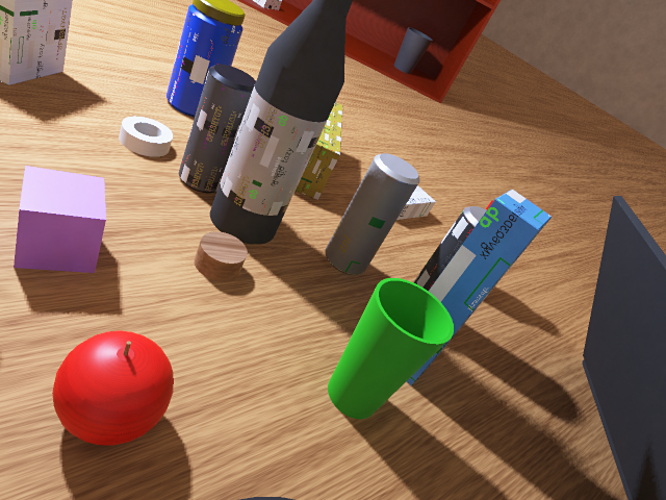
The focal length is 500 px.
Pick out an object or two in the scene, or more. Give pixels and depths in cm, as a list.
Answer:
- jar [203,49]: 64.1 cm
- can [215,127]: 51.6 cm
- cylinder [220,256]: 45.5 cm

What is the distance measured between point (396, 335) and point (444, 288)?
9.4 centimetres

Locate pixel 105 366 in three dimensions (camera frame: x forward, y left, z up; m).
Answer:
(0.280, 0.128, -0.066)

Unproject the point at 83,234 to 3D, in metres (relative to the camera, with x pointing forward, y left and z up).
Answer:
(0.381, 0.192, 0.012)

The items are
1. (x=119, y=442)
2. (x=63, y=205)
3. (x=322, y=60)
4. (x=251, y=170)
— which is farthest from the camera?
(x=251, y=170)

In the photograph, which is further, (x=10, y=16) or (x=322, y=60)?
(x=10, y=16)

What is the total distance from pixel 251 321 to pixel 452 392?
20.7 centimetres

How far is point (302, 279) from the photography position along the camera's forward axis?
0.52 metres

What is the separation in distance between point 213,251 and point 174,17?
757 mm

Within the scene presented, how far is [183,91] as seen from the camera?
67.4 cm

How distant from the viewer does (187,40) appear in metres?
0.64

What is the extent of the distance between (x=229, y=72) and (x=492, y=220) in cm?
30.7

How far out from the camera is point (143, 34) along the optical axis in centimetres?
86.0

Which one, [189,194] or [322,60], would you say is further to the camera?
[189,194]

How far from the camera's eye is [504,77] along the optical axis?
2459mm

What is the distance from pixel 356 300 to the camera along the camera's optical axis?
53.2 cm

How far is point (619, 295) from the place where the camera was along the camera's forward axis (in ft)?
1.65

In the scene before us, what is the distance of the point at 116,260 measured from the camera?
429 mm
